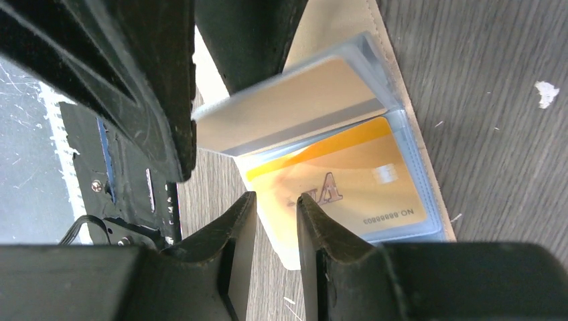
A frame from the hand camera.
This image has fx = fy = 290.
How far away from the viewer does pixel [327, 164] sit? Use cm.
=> around 14.7 centimetres
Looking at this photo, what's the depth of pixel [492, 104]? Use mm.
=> around 118 millimetres
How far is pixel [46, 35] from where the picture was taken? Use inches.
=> around 2.2 inches
